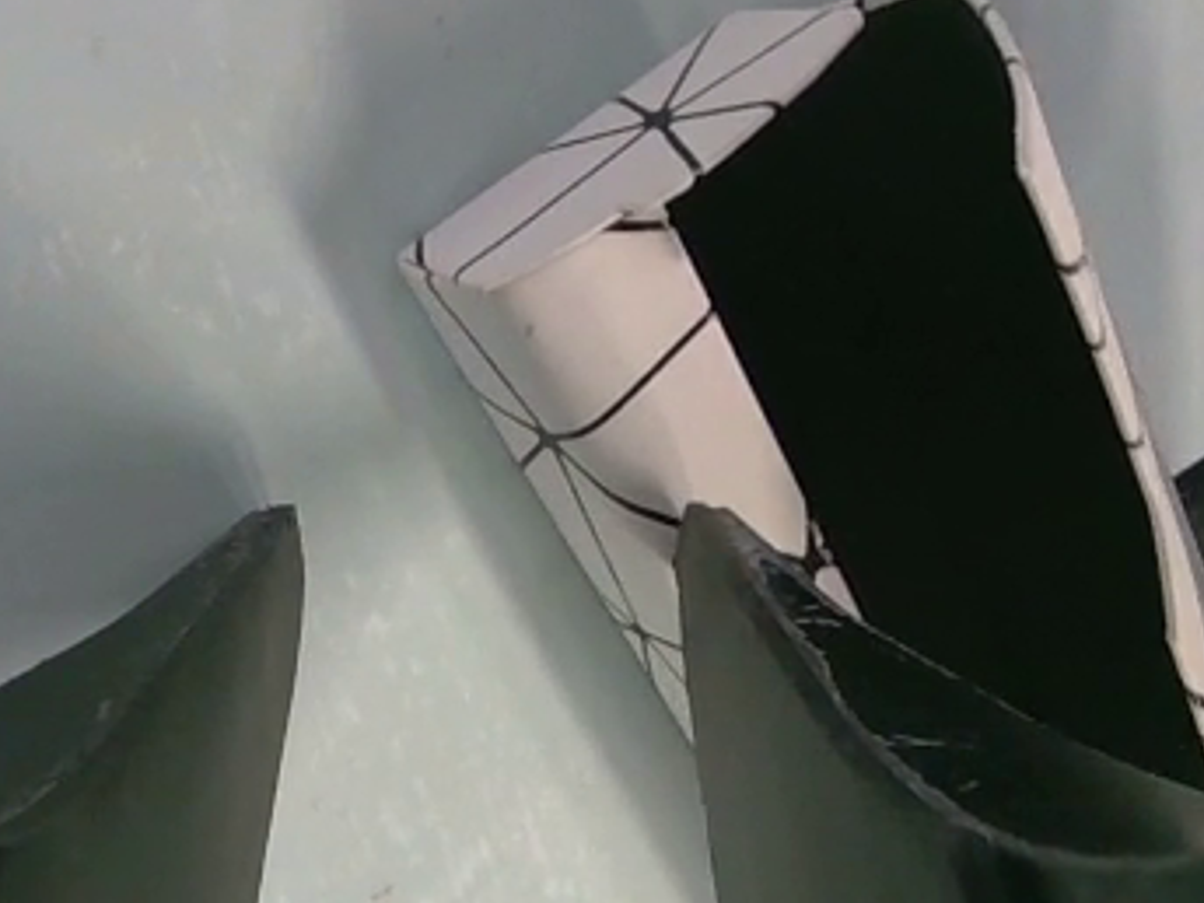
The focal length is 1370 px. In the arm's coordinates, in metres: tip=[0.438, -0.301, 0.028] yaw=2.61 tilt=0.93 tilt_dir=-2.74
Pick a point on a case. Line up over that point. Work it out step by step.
Case: at (589, 313)
Spot straight below the gripper: (403, 475)
Offset right in the image ≈ 0.003 m
Offset up in the image ≈ 0.023 m
Image right, in the arm's axes = (cos(yaw), sin(yaw)) = (cos(2.61), sin(2.61)) = (-0.862, 0.507)
Image up, in the arm's axes = (-sin(yaw), cos(yaw)) = (-0.507, -0.862)
Move = offset right · image right + offset up · image up = 0.003 · (-0.862, 0.507) + 0.023 · (-0.507, -0.862) = (-0.014, -0.018) m
Target = tip + move = (0.438, -0.301) + (-0.014, -0.018) = (0.424, -0.319) m
Distance to move = √((-0.014)² + (-0.018)²) = 0.023 m
Lined up already (within 0.02 m)? 0.023 ≥ 0.02, so no
